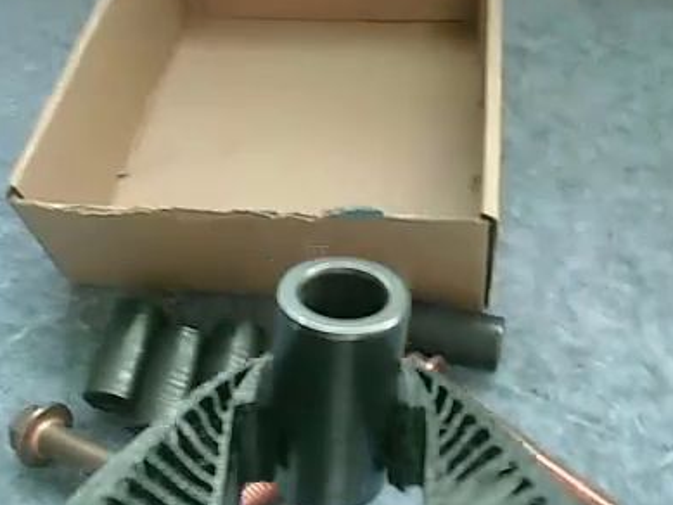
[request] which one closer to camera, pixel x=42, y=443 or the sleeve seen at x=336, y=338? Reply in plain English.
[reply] In this photo, of pixel x=42, y=443 and the sleeve seen at x=336, y=338, the one closer to the camera is the sleeve seen at x=336, y=338.
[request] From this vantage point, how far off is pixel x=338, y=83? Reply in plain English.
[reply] Pixel x=338, y=83 lies at roughly 335 mm from the camera.
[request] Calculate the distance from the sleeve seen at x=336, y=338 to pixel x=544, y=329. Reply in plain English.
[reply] The straight-line distance between the sleeve seen at x=336, y=338 and pixel x=544, y=329 is 174 mm.
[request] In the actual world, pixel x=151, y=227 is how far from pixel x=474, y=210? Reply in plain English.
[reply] The distance from pixel x=151, y=227 to pixel x=474, y=210 is 117 mm.
